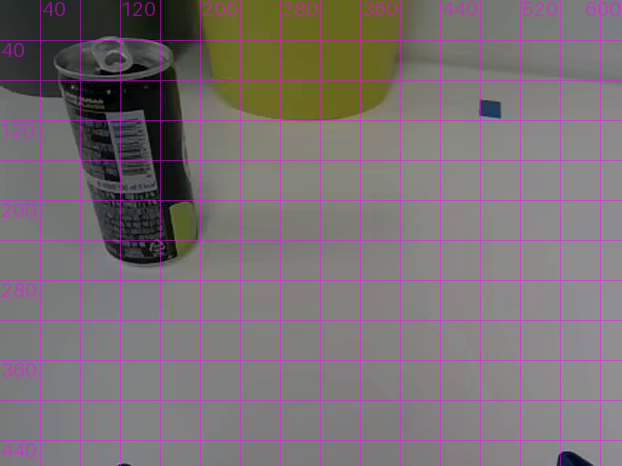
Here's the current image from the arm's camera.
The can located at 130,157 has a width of 5.0 centimetres.
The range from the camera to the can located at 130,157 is 26.5 centimetres.
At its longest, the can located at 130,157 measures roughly 11.2 centimetres.
